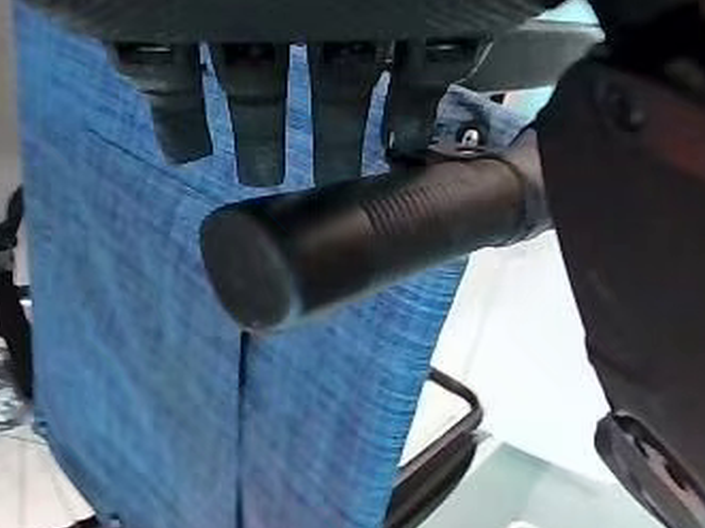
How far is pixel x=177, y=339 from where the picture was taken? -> ~40.8 centimeters
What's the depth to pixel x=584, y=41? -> ~24.9 centimeters
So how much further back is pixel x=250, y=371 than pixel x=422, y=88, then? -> ~24.3 centimeters
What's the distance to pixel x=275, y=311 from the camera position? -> ~13.1 centimeters
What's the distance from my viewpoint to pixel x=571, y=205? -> ~8.3 centimeters
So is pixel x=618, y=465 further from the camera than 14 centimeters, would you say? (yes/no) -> no
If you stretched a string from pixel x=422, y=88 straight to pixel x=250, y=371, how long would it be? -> ~27.1 centimeters
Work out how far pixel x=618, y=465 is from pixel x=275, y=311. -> ~6.7 centimeters
